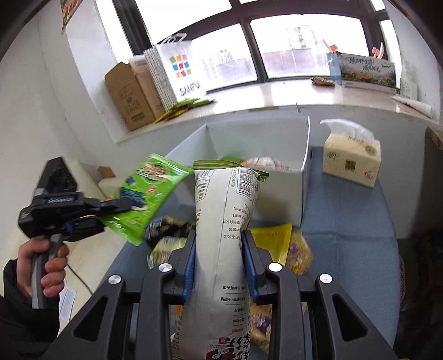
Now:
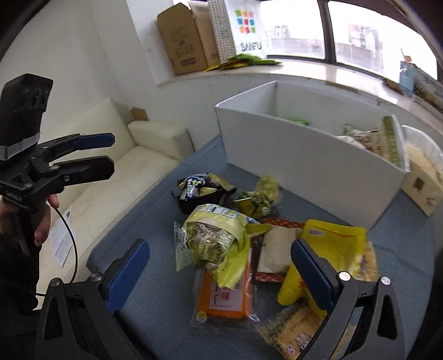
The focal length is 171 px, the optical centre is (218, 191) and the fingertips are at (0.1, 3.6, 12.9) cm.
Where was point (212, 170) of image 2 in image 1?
[168, 213]
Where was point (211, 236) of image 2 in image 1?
[166, 256]
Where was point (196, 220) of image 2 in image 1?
[157, 250]
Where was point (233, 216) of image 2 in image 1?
[179, 241]
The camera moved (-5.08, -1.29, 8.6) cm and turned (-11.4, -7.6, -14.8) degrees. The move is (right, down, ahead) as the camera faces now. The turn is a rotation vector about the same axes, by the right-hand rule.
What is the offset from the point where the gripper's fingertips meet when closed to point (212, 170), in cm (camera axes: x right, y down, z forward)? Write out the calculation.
In image 1: (168, 213)
Lens distortion: too large to triangulate
Estimated depth ≈ 33.2 cm
Right of the camera = (x - centre x) · depth / focal length = (212 - 218) · 33.2 / 171 = -1.2 cm
Down from the camera = (y - centre y) · depth / focal length = (170 - 191) · 33.2 / 171 = -4.1 cm
From the fingertips = (right, down, depth) - fingertips = (-1.2, -4.1, 33.2) - (0.1, 3.6, 12.9) = (-1.3, -7.7, 20.3) cm
Between the fingers? no
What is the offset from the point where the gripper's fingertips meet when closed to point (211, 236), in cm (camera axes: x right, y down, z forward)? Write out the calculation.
In image 1: (166, 256)
Lens distortion: too large to triangulate
Estimated depth ≈ 15.5 cm
Right of the camera = (x - centre x) · depth / focal length = (211 - 218) · 15.5 / 171 = -0.6 cm
Down from the camera = (y - centre y) · depth / focal length = (236 - 191) · 15.5 / 171 = 4.1 cm
From the fingertips = (right, down, depth) - fingertips = (-0.6, 4.1, 15.5) - (0.1, 3.6, 12.9) = (-0.7, 0.5, 2.6) cm
Between the fingers? no
